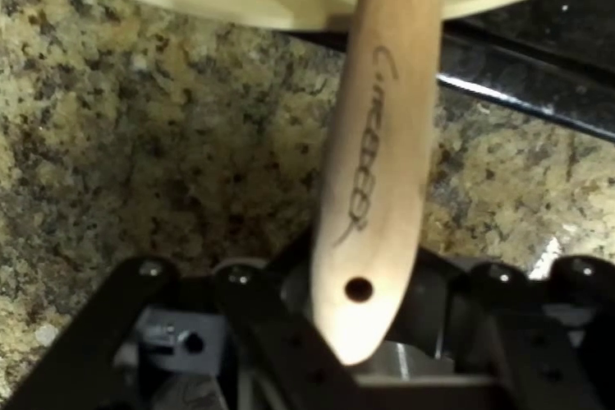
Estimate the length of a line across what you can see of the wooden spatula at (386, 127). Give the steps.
Real size ~ 2.0 cm
Edge pixels: (334, 120), (433, 134)
Size in the image = sqrt((433 - 334)**2 + (134 - 120)**2) = 100 px
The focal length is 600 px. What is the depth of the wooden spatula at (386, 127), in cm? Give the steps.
Distance from the camera = focal length * real size / size in the image = 600 * 2.0 / 100 = 12.0 cm
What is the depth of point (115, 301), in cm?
11.3
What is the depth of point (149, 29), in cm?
27.5
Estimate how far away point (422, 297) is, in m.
0.13
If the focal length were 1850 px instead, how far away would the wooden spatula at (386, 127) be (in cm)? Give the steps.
Distance from the camera = focal length * real size / size in the image = 1850 * 2.0 / 100 = 37.0 cm
